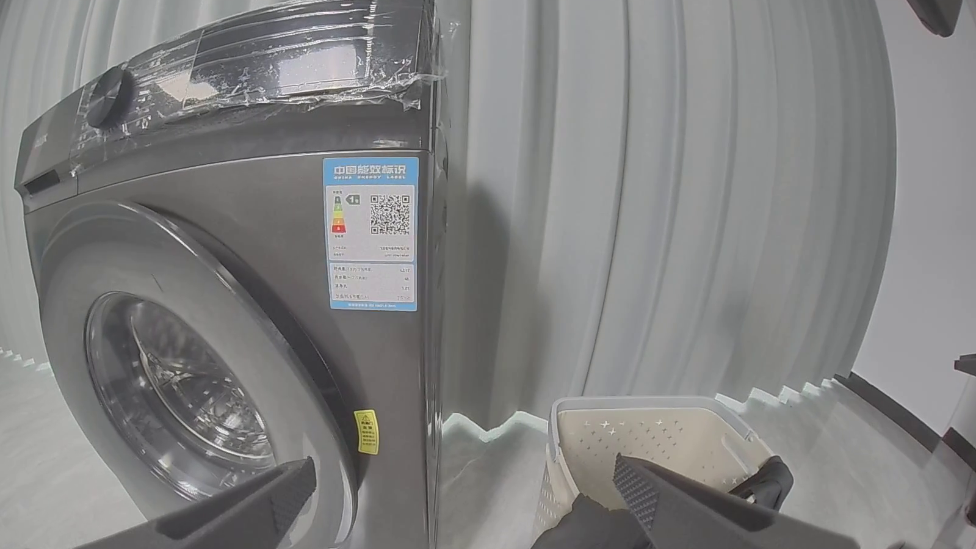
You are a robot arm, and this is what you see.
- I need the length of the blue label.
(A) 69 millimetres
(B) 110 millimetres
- B
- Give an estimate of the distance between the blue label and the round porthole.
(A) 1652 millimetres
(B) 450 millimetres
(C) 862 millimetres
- B
